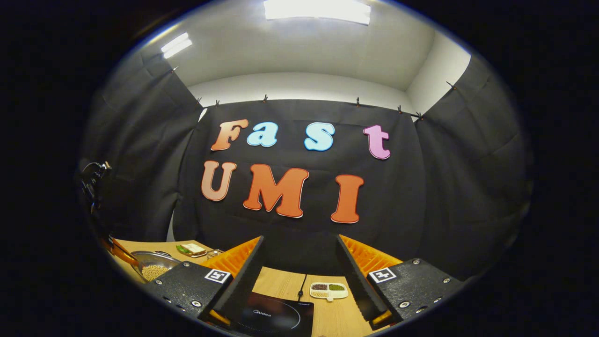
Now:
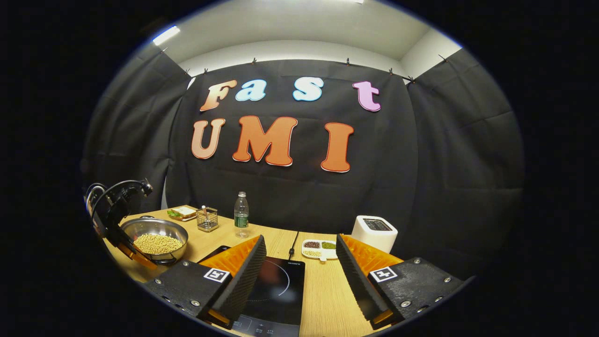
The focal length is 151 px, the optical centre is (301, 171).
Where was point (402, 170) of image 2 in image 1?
[409, 215]
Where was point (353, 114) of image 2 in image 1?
[363, 164]
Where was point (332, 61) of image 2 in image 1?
[343, 102]
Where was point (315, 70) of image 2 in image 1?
[326, 114]
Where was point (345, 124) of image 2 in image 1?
[356, 175]
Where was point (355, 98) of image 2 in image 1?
[366, 146]
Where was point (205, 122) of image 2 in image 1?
[216, 164]
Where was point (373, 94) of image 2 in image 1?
[383, 140]
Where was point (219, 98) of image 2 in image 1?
[230, 139]
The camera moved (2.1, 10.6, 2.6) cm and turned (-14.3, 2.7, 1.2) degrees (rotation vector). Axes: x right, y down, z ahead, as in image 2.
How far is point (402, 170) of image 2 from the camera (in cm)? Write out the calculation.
Match in image 1: (409, 215)
Lens distortion: too large to triangulate
Depth by eye ~ 70.7 cm
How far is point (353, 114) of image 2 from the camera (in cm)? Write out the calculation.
Match in image 1: (363, 164)
Lens distortion: too large to triangulate
Depth by eye ~ 74.6 cm
